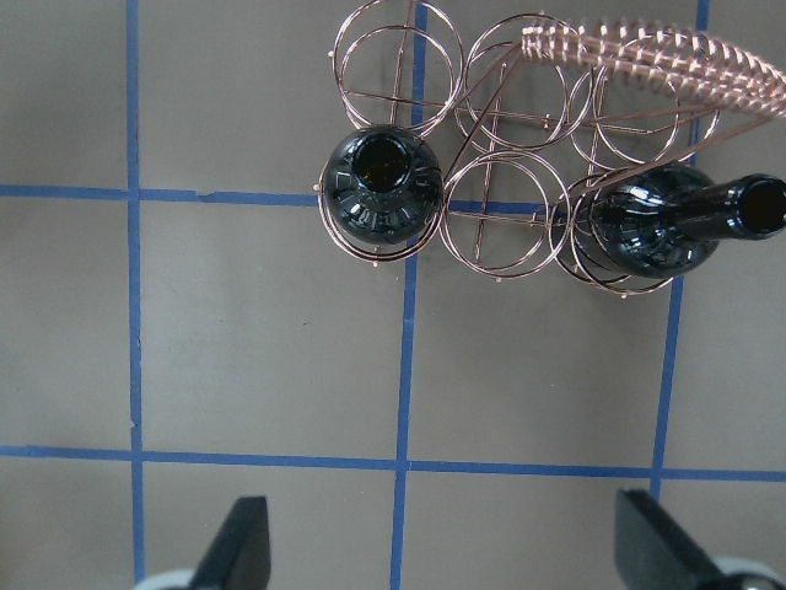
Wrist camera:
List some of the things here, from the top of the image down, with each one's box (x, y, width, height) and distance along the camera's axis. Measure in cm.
- dark glass bottle: [322, 125, 121, 120], 24.3 cm
- dark glass bottle: [575, 163, 211, 116], 31.4 cm

